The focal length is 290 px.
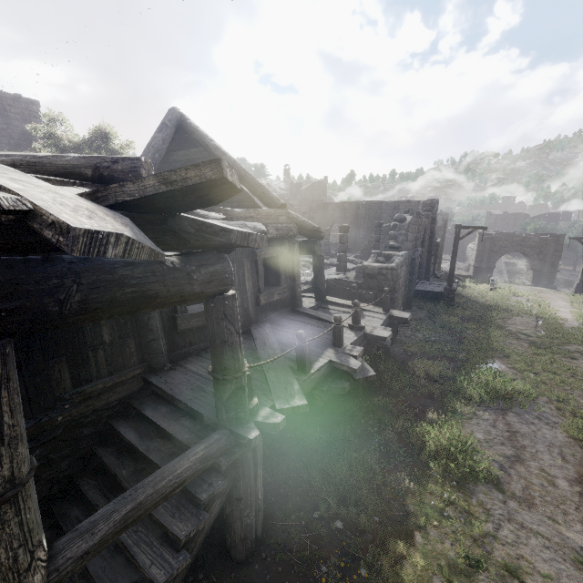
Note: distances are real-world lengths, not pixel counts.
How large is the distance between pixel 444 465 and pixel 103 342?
21.6 ft

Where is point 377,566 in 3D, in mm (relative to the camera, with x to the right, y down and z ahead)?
(1217, 3883, 4121)

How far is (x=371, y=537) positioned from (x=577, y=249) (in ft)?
242

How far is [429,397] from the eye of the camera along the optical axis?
27.0 ft

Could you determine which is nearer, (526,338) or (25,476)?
(25,476)

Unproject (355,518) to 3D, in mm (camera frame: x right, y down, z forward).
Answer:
(1074, 3801, 4875)

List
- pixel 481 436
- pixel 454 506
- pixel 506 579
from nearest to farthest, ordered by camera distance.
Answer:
pixel 506 579 < pixel 454 506 < pixel 481 436

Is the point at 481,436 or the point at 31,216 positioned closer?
the point at 31,216

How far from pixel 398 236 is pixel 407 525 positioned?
11.3 metres

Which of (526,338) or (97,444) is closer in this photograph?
(97,444)

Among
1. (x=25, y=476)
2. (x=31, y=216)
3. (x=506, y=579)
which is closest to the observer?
(x=31, y=216)

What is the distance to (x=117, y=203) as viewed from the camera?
2189mm

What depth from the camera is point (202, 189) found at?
208cm

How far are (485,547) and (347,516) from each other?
2001 mm

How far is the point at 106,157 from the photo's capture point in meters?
3.98

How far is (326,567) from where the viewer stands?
4191 millimetres

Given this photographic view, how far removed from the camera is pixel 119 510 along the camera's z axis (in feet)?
8.84

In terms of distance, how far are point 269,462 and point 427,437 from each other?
327 centimetres

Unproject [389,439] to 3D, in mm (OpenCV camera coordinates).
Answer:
(2214, 3346, 6590)

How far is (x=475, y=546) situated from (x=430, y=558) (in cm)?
73

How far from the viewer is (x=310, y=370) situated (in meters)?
5.48

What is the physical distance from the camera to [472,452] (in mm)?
6109

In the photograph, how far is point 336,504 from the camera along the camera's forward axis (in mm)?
5121
